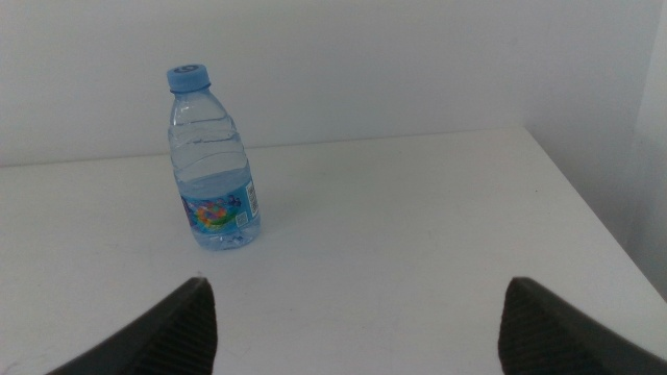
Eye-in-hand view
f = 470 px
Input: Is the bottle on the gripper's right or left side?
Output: Going by the photo, left.
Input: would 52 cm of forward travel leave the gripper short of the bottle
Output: no
